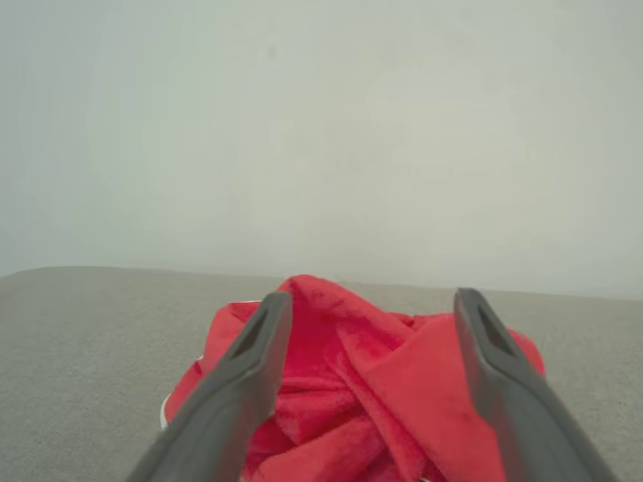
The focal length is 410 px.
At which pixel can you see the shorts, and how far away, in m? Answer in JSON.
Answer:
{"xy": [371, 426], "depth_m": 0.161}

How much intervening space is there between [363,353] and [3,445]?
26.0 cm

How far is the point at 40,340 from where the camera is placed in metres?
0.403

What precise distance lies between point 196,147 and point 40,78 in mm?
274

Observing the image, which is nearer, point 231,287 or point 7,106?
point 231,287

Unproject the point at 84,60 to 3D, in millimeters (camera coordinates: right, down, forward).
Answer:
(-337, -258, 678)

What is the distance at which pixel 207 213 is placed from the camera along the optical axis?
27.26 inches

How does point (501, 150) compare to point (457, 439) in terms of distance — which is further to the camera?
point (501, 150)

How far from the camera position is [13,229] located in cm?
86.4

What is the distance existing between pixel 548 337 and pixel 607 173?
0.275 m

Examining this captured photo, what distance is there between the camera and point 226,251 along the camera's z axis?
2.313 ft

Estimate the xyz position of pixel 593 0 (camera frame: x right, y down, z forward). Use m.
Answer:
(0.288, -0.258, 0.418)

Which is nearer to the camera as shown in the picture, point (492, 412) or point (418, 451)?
point (492, 412)

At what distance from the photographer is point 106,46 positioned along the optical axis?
0.658m

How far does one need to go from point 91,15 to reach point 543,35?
59.9cm

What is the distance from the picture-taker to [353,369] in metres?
0.183

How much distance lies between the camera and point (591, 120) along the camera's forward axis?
1.478 feet

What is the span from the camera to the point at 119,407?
29.6cm
